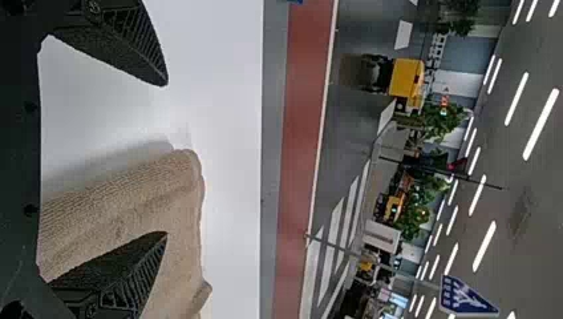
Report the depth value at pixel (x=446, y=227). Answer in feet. 33.8
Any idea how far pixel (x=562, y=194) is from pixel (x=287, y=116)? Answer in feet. 12.5
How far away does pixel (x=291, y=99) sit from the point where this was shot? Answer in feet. 7.6
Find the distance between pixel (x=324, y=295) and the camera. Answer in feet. 19.1
